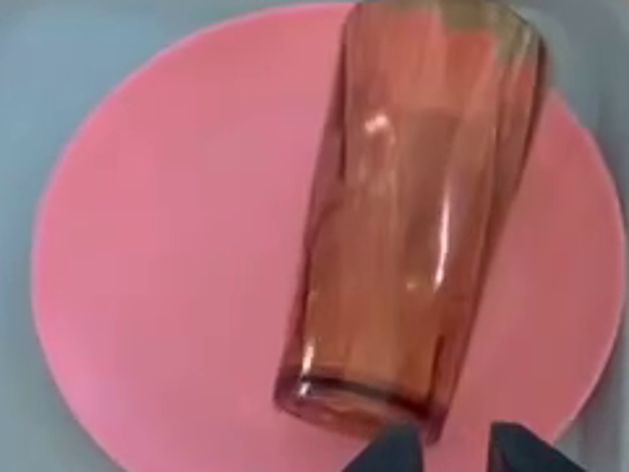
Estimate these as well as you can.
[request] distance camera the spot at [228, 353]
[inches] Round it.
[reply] Estimated at 14 inches.
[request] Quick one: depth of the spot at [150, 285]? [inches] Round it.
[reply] Maybe 14 inches.
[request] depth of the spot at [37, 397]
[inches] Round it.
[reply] Depth: 14 inches.
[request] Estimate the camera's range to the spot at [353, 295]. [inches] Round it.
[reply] It's about 12 inches away.
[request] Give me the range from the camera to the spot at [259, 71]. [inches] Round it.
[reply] Somewhere near 16 inches.
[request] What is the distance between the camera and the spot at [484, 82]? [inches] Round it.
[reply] Estimated at 13 inches.
